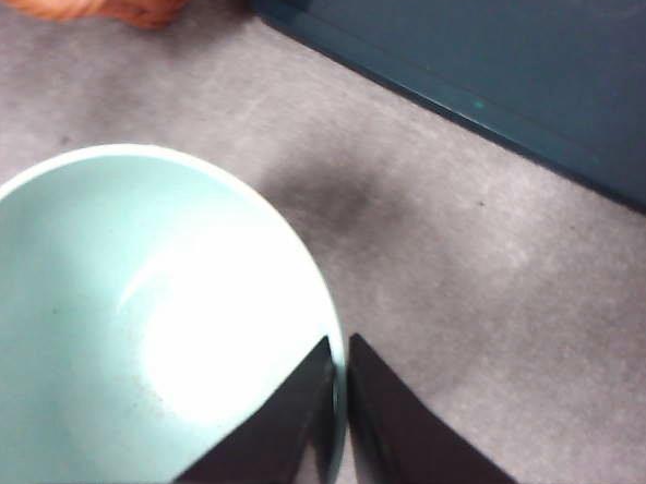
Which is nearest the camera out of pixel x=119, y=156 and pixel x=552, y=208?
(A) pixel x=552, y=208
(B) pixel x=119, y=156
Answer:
B
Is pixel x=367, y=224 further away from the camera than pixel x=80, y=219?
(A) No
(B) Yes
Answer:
B
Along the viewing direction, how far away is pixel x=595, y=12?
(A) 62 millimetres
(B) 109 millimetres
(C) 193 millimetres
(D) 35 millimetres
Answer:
C
